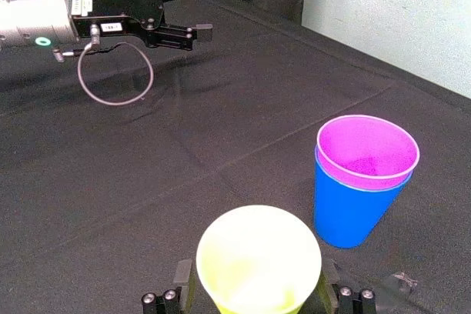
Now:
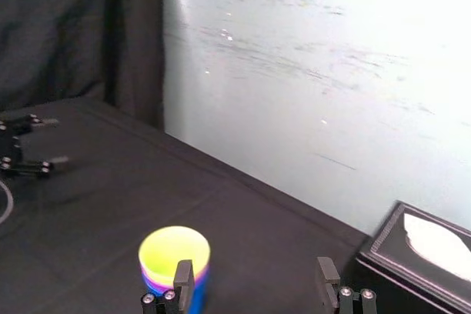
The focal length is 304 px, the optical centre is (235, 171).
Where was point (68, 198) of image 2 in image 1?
[204, 87]
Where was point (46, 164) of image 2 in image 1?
[190, 30]
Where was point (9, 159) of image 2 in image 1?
[153, 20]
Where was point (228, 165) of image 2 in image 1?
[394, 65]
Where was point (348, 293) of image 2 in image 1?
on the gripper
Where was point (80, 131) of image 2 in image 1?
[214, 25]
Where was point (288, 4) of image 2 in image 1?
out of view
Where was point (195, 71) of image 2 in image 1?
out of view
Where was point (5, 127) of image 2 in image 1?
out of view
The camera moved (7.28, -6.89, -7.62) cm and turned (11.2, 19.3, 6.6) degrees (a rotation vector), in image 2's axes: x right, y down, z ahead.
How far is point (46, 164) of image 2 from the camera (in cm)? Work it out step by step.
In image 1: (190, 30)
Lens distortion: small
With the camera's turn undone = (190, 30) rotated by (-11.2, -19.3, -6.6) degrees = (69, 97)
Parallax in y = 97 - 164 = -67 px
Pixels from centre = 97 - 171 = -74 px
Depth = (focal length * move down - pixels from centre * move ahead) / parallax = (304 * (-6.89) - (-74) * (-7.62)) / (-67) = (-2094.56 - 563.88) / (-67) = -2658.44 / (-67) = 39.7 cm
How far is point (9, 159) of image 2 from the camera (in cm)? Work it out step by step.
In image 1: (153, 20)
Lens distortion: small
With the camera's turn undone = (153, 20) rotated by (-11.2, -19.3, -6.6) degrees = (23, 87)
Parallax in y = 87 - 159 = -72 px
Pixels from centre = 87 - 171 = -84 px
Depth = (focal length * move down - pixels from centre * move ahead) / parallax = (304 * (-6.89) - (-84) * (-7.62)) / (-72) = (-2094.56 - 640.08) / (-72) = -2734.64 / (-72) = 38.0 cm
